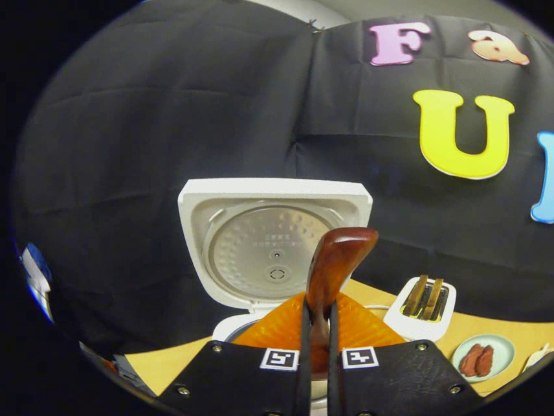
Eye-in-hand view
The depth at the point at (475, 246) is 39.5 cm.
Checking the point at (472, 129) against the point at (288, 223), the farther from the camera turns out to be the point at (472, 129).
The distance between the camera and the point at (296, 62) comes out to 83.3 cm.
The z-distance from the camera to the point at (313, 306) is 11.0 cm.
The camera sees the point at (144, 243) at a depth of 74.0 cm.
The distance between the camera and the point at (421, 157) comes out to 52.0 cm.
